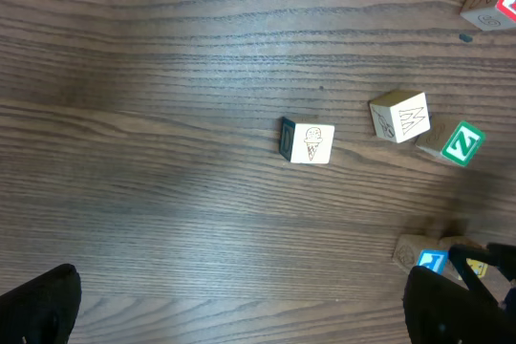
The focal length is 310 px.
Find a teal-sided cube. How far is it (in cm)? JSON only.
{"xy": [452, 141], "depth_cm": 24.5}
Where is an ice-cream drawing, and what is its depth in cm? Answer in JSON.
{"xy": [314, 139], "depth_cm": 22.4}
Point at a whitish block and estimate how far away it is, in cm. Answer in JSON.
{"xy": [399, 109], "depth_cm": 22.8}
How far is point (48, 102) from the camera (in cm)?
21.3
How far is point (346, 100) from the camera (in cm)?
25.0
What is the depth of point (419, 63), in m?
0.251
